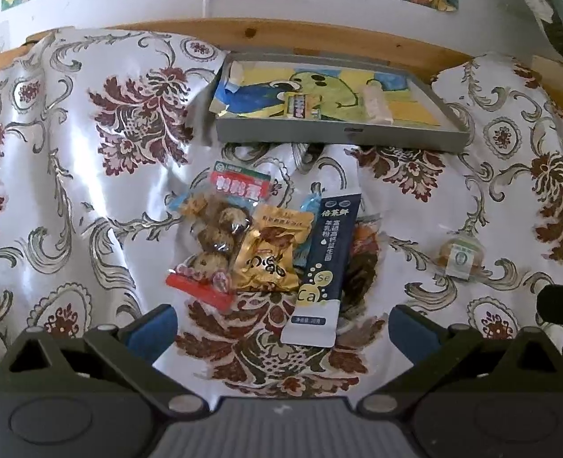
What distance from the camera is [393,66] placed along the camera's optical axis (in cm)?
56.9

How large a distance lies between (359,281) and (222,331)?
12.0cm

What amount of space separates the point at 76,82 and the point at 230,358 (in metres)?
0.37

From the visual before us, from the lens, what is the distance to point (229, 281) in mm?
286

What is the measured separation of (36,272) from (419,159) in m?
0.45

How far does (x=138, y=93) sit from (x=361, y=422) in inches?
17.47

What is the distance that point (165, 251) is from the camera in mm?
293

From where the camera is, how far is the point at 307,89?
1.701 feet

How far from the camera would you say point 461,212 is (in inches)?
14.63

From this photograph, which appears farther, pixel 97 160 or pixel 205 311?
pixel 97 160

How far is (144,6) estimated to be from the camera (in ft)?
1.72

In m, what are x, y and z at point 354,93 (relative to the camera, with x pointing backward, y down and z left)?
(-0.525, -0.233, -0.126)

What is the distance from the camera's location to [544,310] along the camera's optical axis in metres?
0.12

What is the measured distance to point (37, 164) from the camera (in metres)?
0.29

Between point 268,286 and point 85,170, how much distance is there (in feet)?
0.70

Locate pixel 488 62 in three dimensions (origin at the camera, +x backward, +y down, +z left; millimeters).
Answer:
(-464, -306, -380)

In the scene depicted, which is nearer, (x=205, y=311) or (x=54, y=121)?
(x=205, y=311)

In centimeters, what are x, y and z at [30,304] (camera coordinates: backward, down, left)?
(-20.4, 6.1, 20.2)

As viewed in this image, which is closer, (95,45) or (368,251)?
(368,251)

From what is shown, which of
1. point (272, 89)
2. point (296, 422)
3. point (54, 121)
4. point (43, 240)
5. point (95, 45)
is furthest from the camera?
point (272, 89)

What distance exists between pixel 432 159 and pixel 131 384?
43.1 centimetres

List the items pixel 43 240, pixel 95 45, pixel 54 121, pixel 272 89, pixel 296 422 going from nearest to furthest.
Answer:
pixel 296 422
pixel 43 240
pixel 54 121
pixel 95 45
pixel 272 89

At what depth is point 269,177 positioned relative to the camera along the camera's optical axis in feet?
1.11
